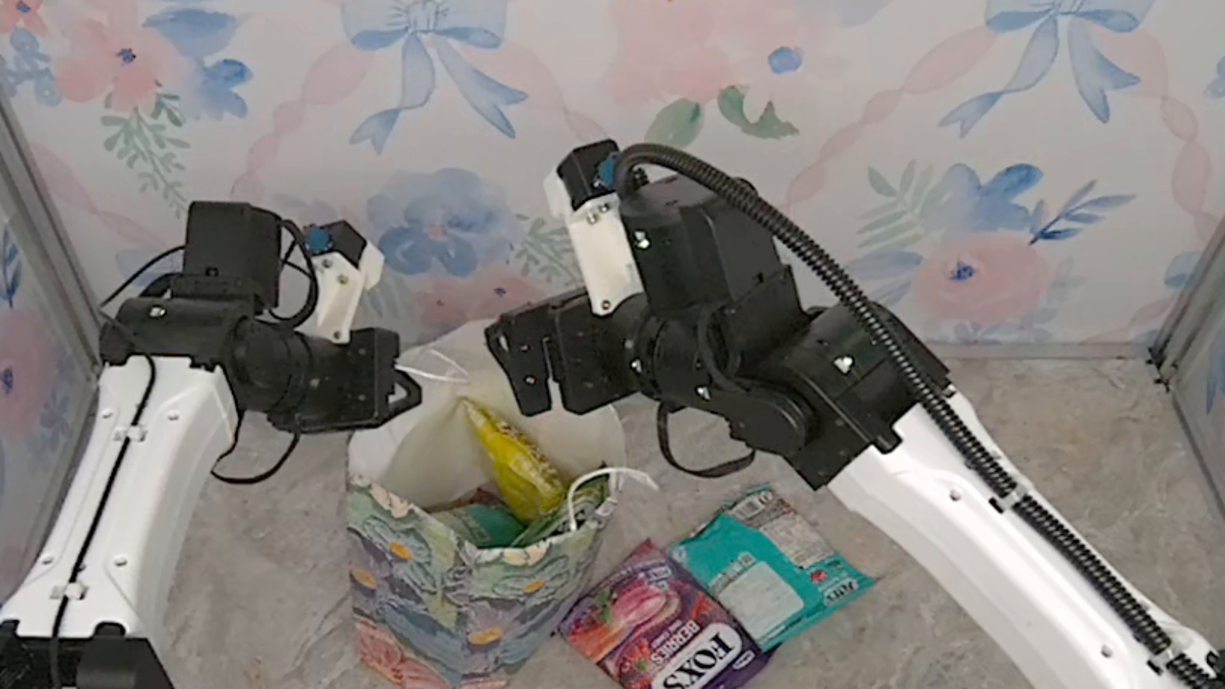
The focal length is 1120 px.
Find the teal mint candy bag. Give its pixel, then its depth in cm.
(772, 584), 101.1 cm
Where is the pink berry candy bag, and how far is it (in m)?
(652, 628), 0.983 m
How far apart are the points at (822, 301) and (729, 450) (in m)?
0.214
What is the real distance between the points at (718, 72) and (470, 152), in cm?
24.6
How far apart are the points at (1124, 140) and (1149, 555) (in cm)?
39.6
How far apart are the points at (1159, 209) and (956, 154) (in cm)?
23.1
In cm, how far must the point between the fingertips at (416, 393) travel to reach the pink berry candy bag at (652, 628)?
29.6
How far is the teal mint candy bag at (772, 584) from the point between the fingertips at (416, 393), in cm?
36.9
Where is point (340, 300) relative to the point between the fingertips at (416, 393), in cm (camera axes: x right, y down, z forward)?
-4.2, -6.1, -8.0
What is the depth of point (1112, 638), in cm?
49.4
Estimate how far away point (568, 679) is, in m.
0.982
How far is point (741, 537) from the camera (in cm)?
105.3
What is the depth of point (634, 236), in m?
0.559
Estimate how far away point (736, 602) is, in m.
1.003
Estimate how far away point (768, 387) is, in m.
0.530
